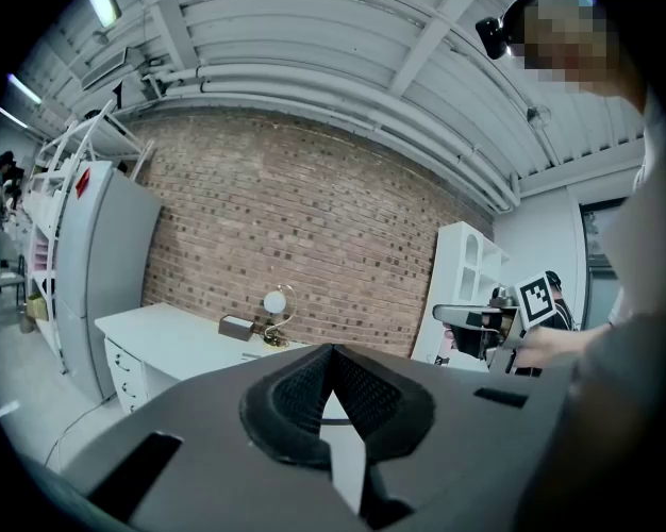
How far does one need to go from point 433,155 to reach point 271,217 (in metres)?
1.553

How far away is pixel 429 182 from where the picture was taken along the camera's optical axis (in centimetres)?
137.0

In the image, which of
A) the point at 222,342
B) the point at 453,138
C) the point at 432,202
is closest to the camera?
the point at 222,342

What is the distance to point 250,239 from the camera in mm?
1025

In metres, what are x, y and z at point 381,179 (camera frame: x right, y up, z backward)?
(0.414, 0.743, -1.247)

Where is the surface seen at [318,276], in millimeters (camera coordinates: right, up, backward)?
(-101, -71, -1119)

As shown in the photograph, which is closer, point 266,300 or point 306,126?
point 266,300

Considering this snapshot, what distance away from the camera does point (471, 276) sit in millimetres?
1071

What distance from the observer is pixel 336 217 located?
1.156 m

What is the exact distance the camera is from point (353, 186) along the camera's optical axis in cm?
119.1

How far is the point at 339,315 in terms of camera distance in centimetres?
114.5

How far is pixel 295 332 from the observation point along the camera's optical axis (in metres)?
1.075

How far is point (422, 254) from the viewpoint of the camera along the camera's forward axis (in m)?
1.314

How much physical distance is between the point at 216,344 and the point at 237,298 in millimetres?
351

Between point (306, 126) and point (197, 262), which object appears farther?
point (306, 126)

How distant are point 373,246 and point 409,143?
1020 millimetres

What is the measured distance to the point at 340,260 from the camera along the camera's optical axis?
1.156 m

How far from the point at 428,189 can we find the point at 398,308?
3.847 ft

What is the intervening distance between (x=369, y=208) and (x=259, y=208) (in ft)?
2.728

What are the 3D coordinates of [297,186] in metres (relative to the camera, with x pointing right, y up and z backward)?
(-0.262, 0.585, -1.098)

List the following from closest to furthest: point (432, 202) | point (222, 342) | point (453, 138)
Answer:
point (222, 342) → point (453, 138) → point (432, 202)

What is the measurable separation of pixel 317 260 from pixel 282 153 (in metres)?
0.886
